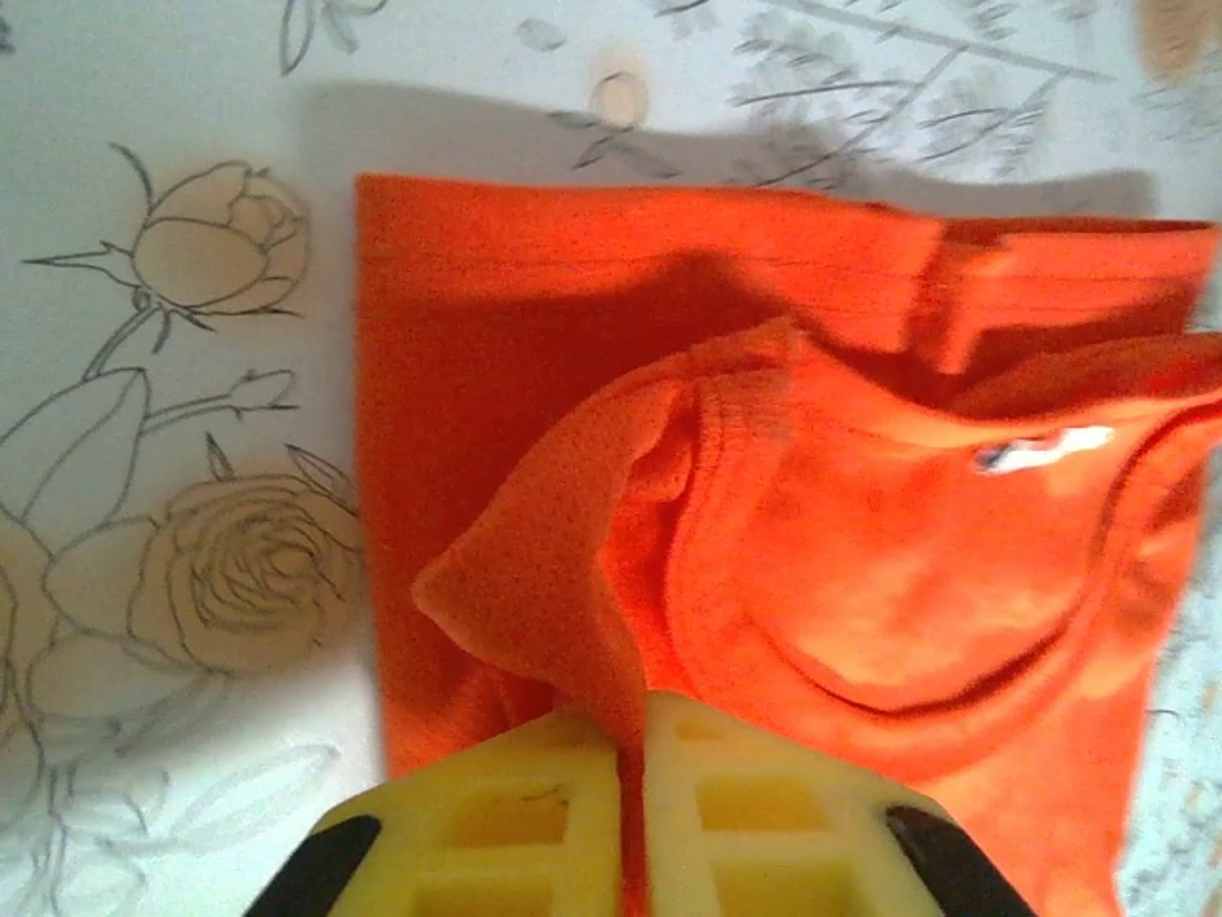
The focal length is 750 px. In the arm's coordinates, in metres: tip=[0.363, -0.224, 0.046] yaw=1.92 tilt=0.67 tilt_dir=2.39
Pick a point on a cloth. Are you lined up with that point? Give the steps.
Cloth: at (680, 438)
Where the gripper would land, going straight down: (527, 655)
Gap right in the picture ~ 0.019 m
Gap up in the picture ~ 0.034 m
Picture right, in the arm's axes = (cos(yaw), sin(yaw)) = (cos(1.92), sin(1.92)) = (-0.342, 0.940)
Picture up, in the arm's axes = (-sin(yaw), cos(yaw)) = (-0.940, -0.342)
Move = gap right * picture right + gap up * picture up = 0.019 * (-0.342, 0.940) + 0.034 * (-0.940, -0.342) = (-0.038, 0.006) m
Goal = tip + move = (0.363, -0.224) + (-0.038, 0.006) = (0.325, -0.218) m
Distance to move = sqrt((-0.038)**2 + 0.006**2) = 0.038 m
Lined up (within 0.02 m)? 0.038 >= 0.02, so no
